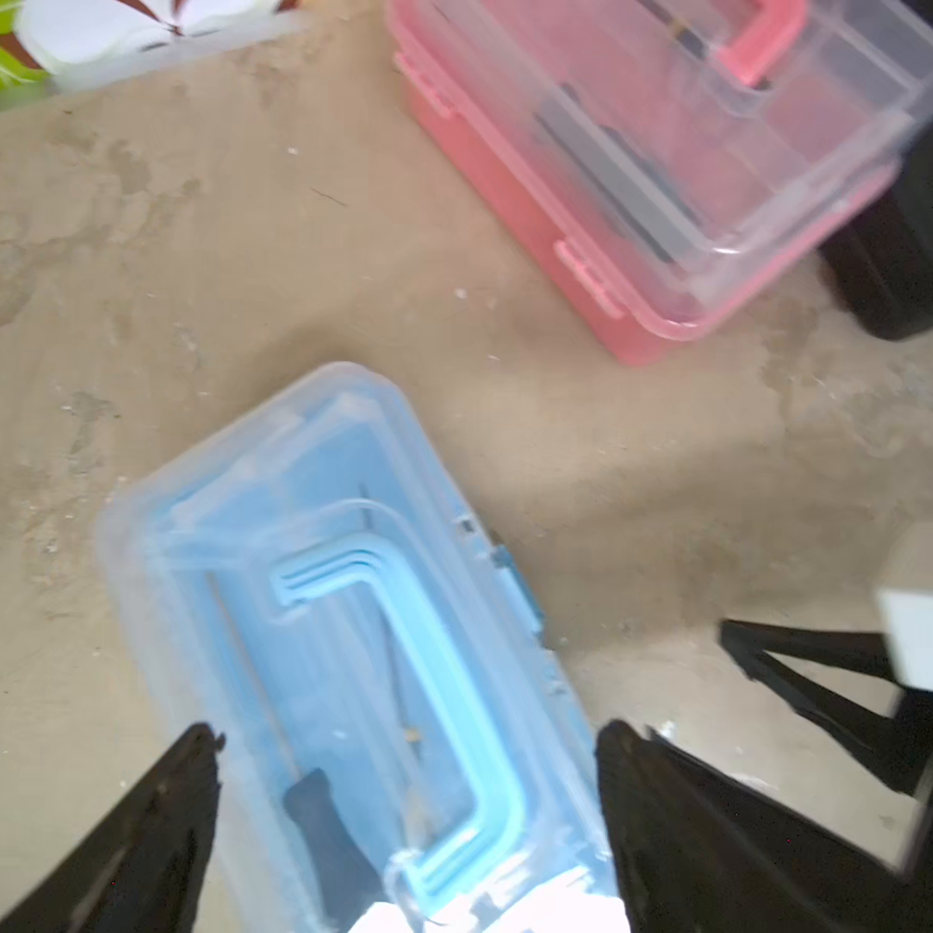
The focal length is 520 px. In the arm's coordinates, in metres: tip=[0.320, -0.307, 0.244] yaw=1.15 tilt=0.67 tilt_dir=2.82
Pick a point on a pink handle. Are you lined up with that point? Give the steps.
Pink handle: pixel (742, 50)
Where the gripper would land if lowered straight down: (435, 657)
Offset right in the picture ≈ 0.147 m
Offset up in the picture ≈ 0.256 m
Picture right, in the arm's axes = (cos(yaw), sin(yaw)) = (cos(1.15), sin(1.15)) = (0.408, 0.913)
Picture up, in the arm's axes = (-sin(yaw), cos(yaw)) = (-0.913, 0.408)
Move = offset right × picture right + offset up × picture up = 0.147 × (0.408, 0.913) + 0.256 × (-0.913, 0.408) = (-0.174, 0.239) m
Target = tip + move = (0.320, -0.307) + (-0.174, 0.239) = (0.146, -0.068) m
Length of the move = √((-0.174)² + 0.239²) = 0.296 m
Lined up (within 0.02 m)? 0.296 ≥ 0.02, so no
